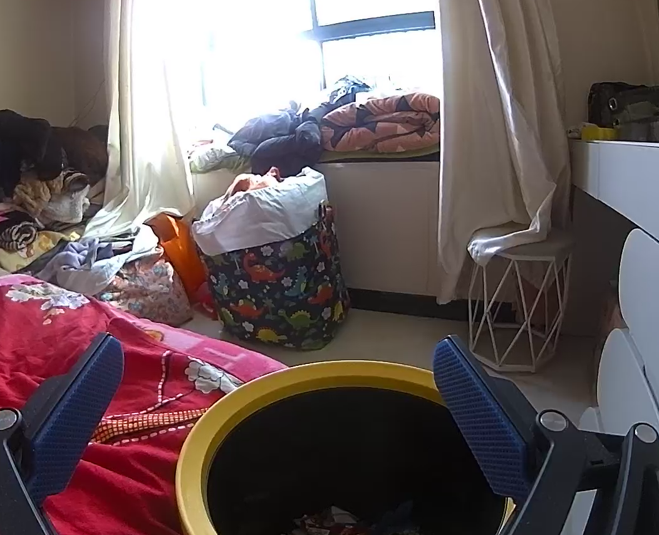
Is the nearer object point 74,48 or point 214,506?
point 214,506

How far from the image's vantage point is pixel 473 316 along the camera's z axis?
1393 millimetres

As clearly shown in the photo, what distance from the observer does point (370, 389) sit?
1.218 ft

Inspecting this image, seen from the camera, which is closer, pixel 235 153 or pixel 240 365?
pixel 240 365

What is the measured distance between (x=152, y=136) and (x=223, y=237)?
91.7 centimetres

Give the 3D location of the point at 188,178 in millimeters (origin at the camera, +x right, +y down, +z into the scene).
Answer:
(-696, -438, 1787)

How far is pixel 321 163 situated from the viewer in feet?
5.10

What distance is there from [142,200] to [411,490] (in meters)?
1.79

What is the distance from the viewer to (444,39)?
106.4 centimetres

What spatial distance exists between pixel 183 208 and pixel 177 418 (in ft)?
5.39

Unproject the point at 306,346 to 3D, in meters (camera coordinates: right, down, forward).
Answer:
(-0.083, 0.294, 1.405)

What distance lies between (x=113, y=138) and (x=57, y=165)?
0.41 metres

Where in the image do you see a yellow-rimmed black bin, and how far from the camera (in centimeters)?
(194, 454), 25.2 centimeters

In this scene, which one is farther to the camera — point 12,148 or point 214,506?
point 12,148

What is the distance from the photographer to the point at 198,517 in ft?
0.64

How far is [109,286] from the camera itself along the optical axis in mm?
1330

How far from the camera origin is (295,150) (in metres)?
1.53

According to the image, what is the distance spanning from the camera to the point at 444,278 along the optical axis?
4.409 feet
